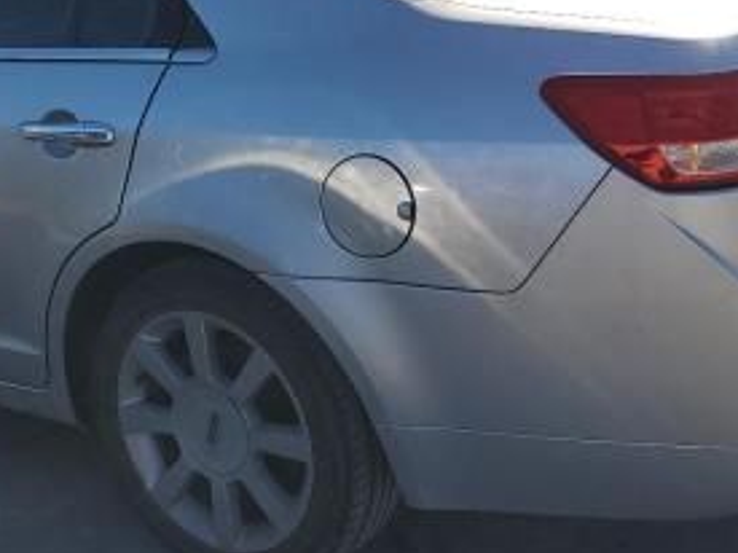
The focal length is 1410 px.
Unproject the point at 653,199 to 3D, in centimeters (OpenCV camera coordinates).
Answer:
(47, -13, 241)

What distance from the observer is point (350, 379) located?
2.75 m

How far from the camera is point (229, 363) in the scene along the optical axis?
2964 millimetres

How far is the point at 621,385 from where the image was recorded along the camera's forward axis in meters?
2.53

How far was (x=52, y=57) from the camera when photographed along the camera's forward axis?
306 cm

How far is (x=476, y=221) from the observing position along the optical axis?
8.21ft

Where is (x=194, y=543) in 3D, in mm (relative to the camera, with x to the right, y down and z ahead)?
(-385, 582, 3134)

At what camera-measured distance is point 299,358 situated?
2773 millimetres

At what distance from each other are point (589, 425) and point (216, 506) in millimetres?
900

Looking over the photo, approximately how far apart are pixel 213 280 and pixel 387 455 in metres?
0.48

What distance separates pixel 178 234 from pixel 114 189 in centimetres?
20

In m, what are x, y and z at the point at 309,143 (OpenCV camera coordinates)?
(-0.11, -0.25, 2.63)

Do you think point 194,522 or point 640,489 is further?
point 194,522

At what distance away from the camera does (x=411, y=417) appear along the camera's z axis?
106 inches

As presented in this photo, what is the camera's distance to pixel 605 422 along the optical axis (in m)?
2.57

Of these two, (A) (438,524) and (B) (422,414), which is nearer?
(B) (422,414)

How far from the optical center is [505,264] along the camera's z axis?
251 centimetres

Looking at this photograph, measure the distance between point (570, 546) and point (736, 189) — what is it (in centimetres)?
111

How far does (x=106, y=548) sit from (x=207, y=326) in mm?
713

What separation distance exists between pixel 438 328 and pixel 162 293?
651 mm
